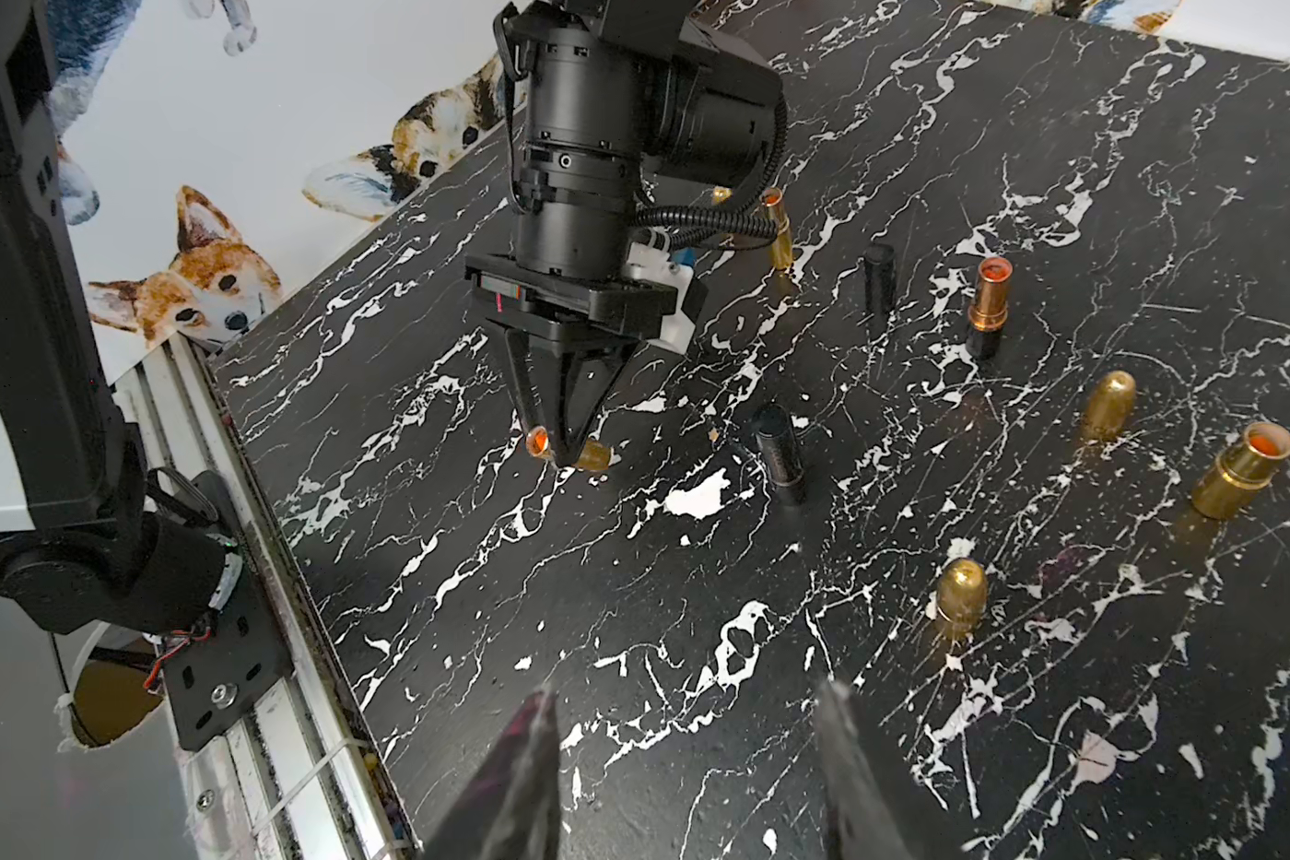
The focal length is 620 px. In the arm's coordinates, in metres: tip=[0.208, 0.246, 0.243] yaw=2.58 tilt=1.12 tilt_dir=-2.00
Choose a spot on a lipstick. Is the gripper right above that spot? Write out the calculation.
Lipstick: at (596, 456)
Spot straight below the gripper: (837, 814)
Error right in the picture ≈ -0.109 m
Error up in the picture ≈ 0.155 m
Picture right, in the arm's axes = (cos(yaw), sin(yaw)) = (cos(2.58), sin(2.58)) = (-0.846, 0.533)
Picture up, in the arm's axes = (-sin(yaw), cos(yaw)) = (-0.533, -0.846)
Move = error right × picture right + error up × picture up = -0.109 × (-0.846, 0.533) + 0.155 × (-0.533, -0.846) = (0.010, -0.189) m
New position = tip + move = (0.208, 0.246) + (0.010, -0.189) = (0.218, 0.057) m
Distance to move = √(0.010² + (-0.189)²) = 0.189 m
Lined up (within 0.02 m)? 0.189 ≥ 0.02, so no
